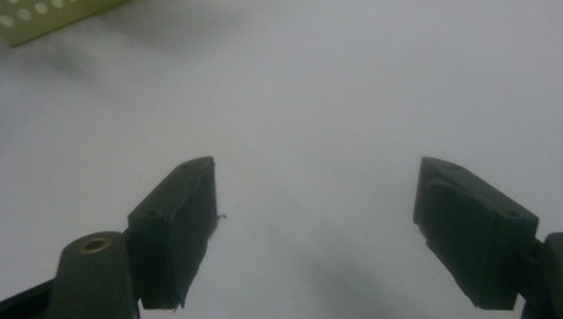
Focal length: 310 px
From the camera, how far is the point at 305,160?
a. 25.4 cm
b. 17.6 cm
=> b. 17.6 cm
Let me know the depth of the point at 156,35.
a. 239.4 cm
b. 117.9 cm
c. 58.1 cm
d. 28.6 cm
=> d. 28.6 cm
Which is farther away in this picture, the point at 178,295 or the point at 263,107?
a. the point at 263,107
b. the point at 178,295
=> a. the point at 263,107
Range to the point at 438,108?
a. 19.3 cm
b. 11.3 cm
=> a. 19.3 cm
The point at 145,272 is how far from the camera?
a. 3.7 cm
b. 7.0 cm
c. 13.2 cm
d. 24.8 cm
=> b. 7.0 cm
Could you estimate how far the point at 363,272 is from the camera?
a. 28.5 cm
b. 13.4 cm
=> b. 13.4 cm
